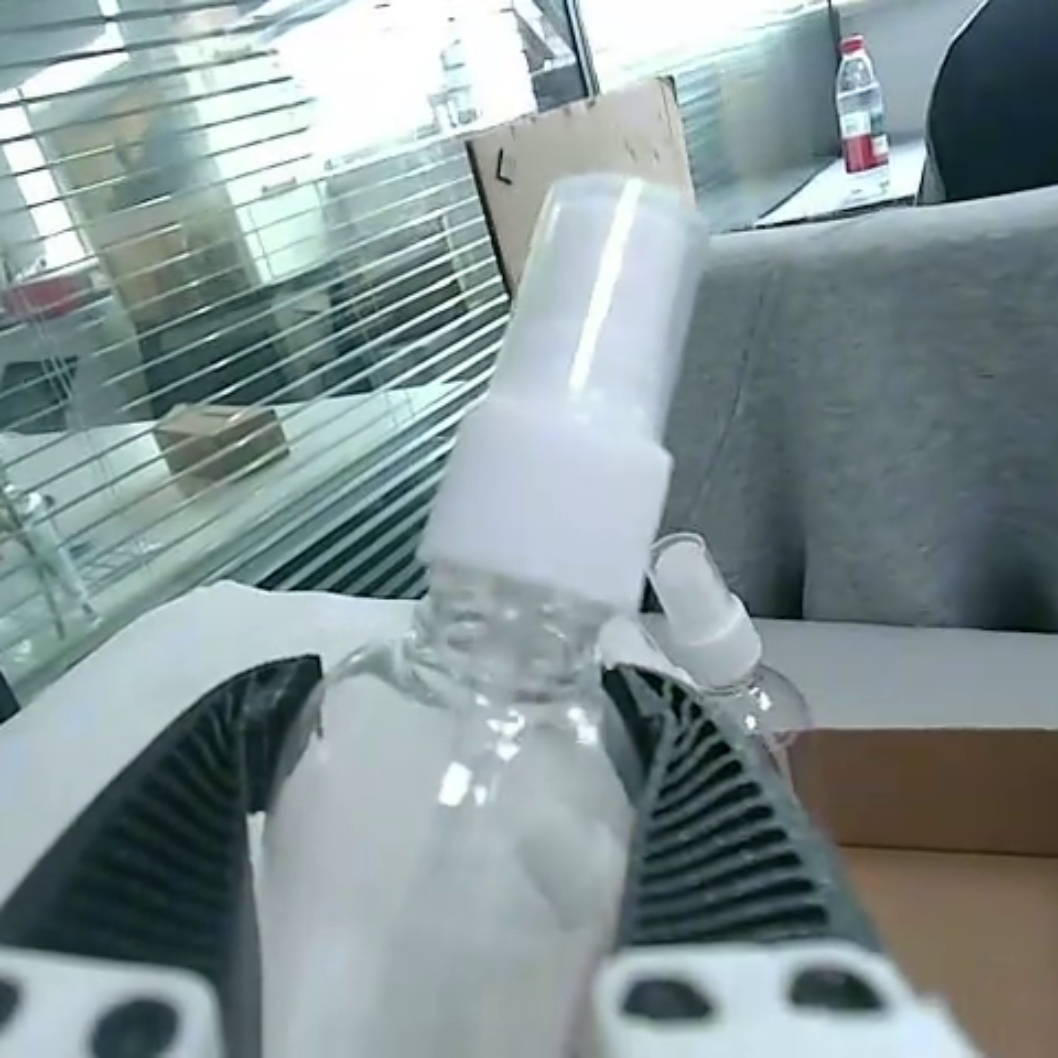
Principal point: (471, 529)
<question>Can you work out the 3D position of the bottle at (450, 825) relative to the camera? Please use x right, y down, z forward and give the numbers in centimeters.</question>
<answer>(-0.2, 3.2, 10.8)</answer>
